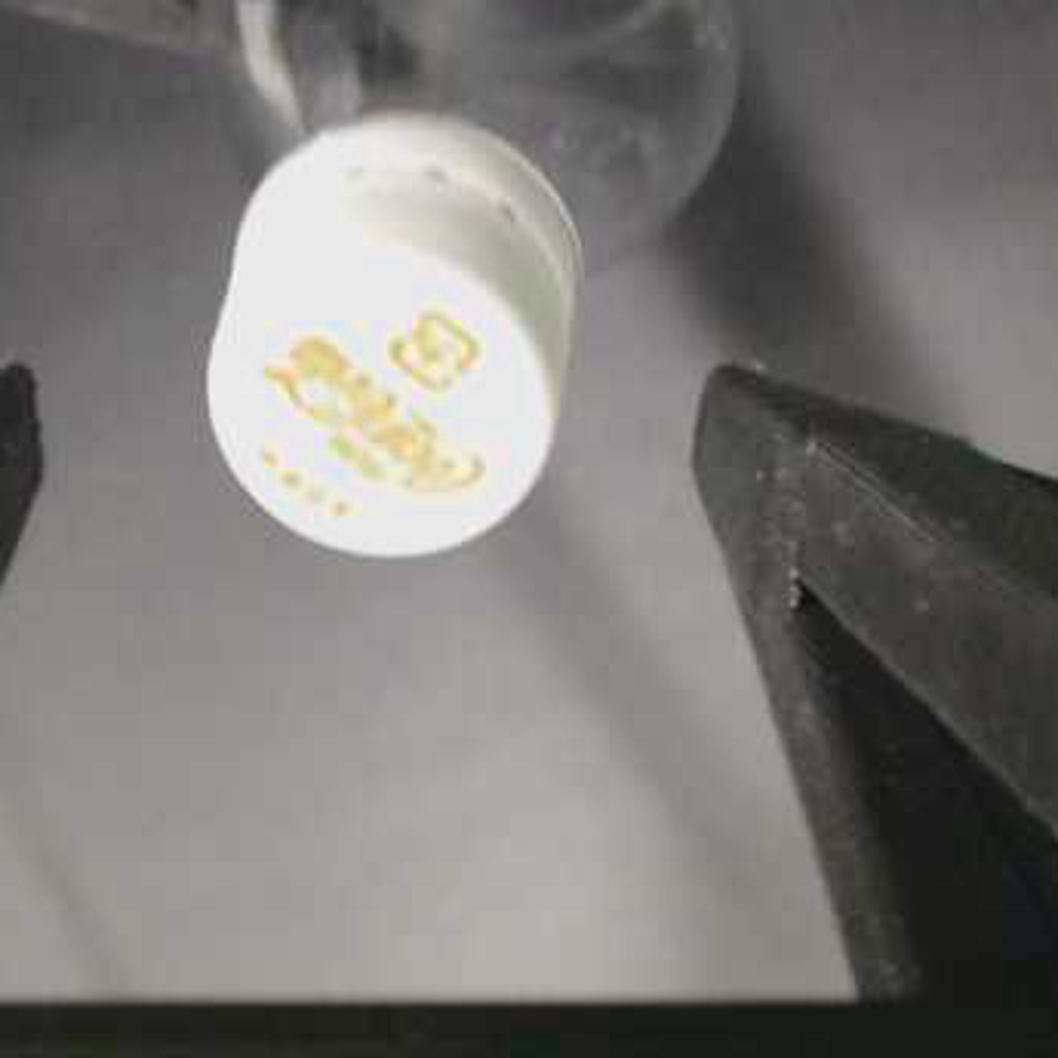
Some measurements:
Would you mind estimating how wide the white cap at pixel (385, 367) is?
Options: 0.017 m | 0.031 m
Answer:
0.031 m
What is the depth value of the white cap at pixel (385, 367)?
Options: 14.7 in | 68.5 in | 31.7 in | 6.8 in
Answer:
6.8 in
